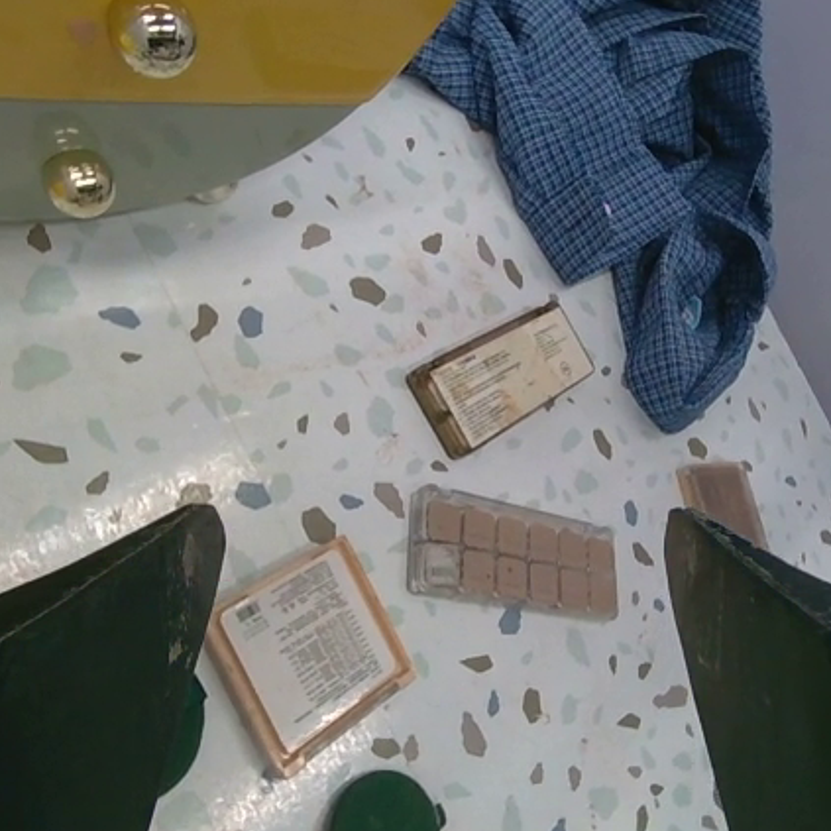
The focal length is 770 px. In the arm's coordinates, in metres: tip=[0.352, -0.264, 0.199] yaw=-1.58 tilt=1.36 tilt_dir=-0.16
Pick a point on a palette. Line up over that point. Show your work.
Palette: at (478, 549)
Spot straight below the gripper: (162, 651)
Gap right in the picture ≈ 0.137 m
Gap up in the picture ≈ 0.059 m
Picture right, in the arm's axes = (cos(yaw), sin(yaw)) = (cos(-1.58), sin(-1.58)) = (-0.009, -1.000)
Picture up, in the arm's axes = (-sin(yaw), cos(yaw)) = (1.000, -0.009)
Move = gap right × picture right + gap up × picture up = 0.137 × (-0.009, -1.000) + 0.059 × (1.000, -0.009) = (0.058, -0.138) m
Target = tip + move = (0.352, -0.264) + (0.058, -0.138) = (0.410, -0.402) m
Length of the move = √(0.058² + (-0.138)²) = 0.150 m
Lined up before the move (within 0.02 m)? 0.150 ≥ 0.02, so no
